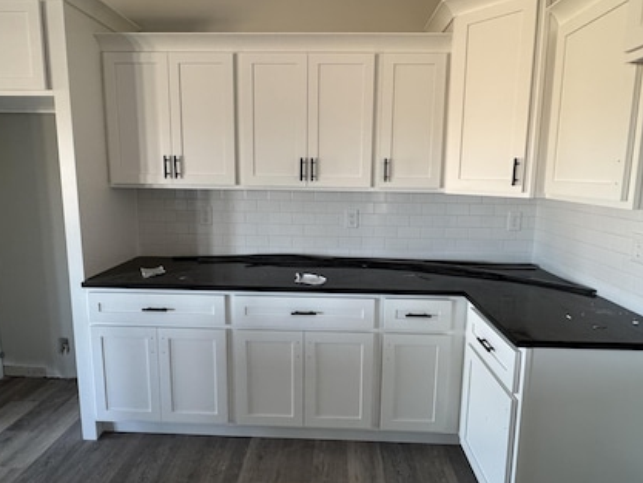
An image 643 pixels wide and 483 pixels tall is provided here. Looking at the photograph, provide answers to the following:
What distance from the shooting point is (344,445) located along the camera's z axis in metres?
2.40

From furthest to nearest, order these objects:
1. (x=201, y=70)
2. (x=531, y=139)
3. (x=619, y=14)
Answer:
(x=201, y=70) > (x=531, y=139) > (x=619, y=14)

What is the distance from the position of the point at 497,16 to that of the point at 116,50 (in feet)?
7.19

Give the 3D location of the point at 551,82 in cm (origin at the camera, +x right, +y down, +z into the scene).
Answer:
(114, -79, 194)

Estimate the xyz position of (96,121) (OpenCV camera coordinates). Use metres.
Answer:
(-1.35, -0.73, 2.38)

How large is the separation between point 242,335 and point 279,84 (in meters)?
1.51

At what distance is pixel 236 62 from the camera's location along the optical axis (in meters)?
2.39

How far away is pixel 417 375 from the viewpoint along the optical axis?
2.28 m

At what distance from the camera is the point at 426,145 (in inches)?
95.1

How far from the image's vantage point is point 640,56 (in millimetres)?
1251

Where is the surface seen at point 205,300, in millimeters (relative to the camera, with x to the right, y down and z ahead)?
(-658, 329, 2284)

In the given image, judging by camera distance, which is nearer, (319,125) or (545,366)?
(545,366)

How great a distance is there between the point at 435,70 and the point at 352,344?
1.68m

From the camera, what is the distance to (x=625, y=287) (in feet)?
6.22

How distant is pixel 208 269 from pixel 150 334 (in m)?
0.51

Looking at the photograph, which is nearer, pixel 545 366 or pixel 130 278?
pixel 545 366

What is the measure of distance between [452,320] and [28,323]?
120 inches

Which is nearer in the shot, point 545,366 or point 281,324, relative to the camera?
point 545,366

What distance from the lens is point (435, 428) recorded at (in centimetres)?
233

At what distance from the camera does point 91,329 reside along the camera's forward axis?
7.67ft

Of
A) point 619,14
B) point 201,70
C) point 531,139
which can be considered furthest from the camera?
point 201,70

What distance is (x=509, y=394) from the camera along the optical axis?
166 centimetres

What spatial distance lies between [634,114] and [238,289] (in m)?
1.94
